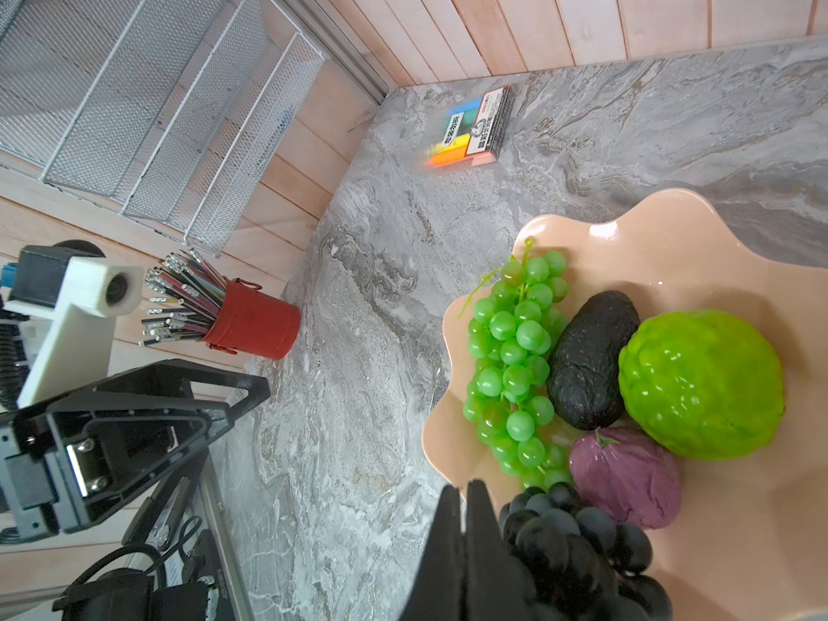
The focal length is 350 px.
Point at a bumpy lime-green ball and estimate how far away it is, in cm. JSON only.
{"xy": [701, 383], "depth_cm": 16.6}
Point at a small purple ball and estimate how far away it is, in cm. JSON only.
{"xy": [625, 477], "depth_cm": 19.0}
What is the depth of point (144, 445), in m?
0.194
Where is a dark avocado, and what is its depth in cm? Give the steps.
Pixel: (592, 359)
Opposite edges: (579, 428), (602, 292)
Apparent size = √((602 - 579)² + (428 - 292)²) = 138 px
Real size ≈ 8.8 cm
Depth = focal length · real size / apparent size = 350 · 8.8 / 138 = 22.3 cm
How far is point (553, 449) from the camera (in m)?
0.239
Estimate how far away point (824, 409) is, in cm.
16.4
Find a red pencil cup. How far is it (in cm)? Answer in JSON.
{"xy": [250, 324], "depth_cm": 52.0}
